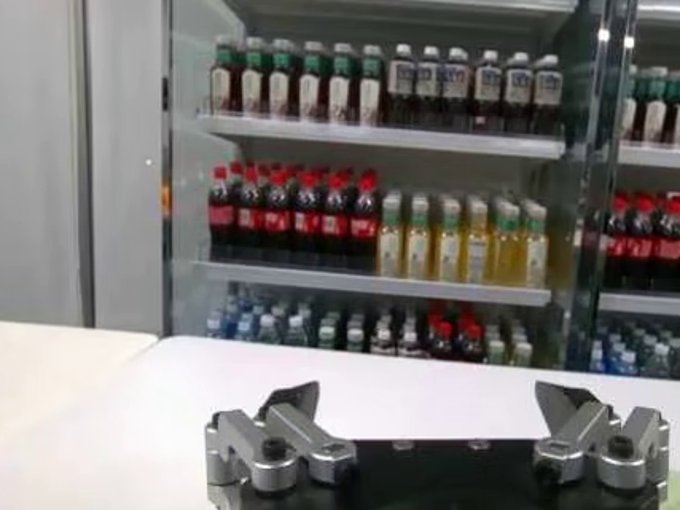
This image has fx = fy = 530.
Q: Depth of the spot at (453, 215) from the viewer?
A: 126.6cm
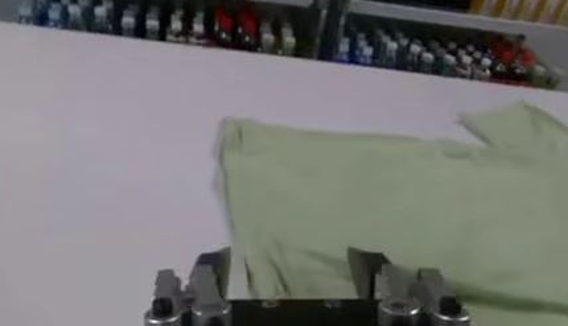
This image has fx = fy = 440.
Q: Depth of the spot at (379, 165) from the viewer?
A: 48.8cm
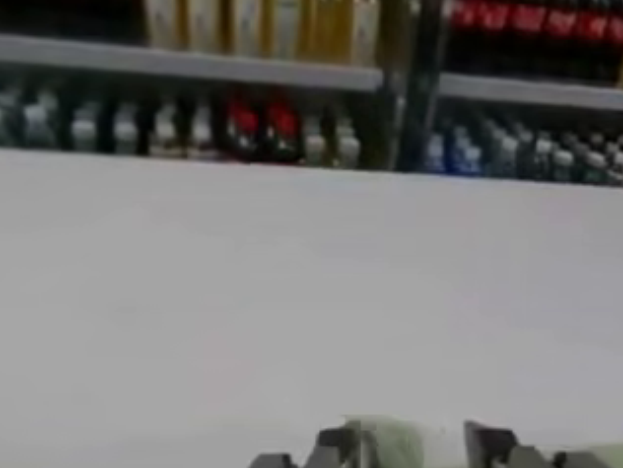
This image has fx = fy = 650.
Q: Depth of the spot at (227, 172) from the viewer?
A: 56.1cm
